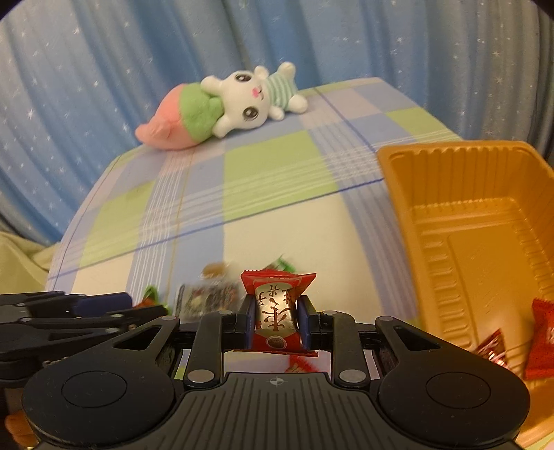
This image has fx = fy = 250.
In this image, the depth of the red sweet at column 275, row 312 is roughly 127 millimeters.
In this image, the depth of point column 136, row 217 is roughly 396 millimeters.
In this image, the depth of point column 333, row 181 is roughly 315 millimeters.
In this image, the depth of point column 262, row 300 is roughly 134 millimeters.
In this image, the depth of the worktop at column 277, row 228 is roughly 292 millimeters.
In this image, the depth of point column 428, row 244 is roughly 222 millimeters.
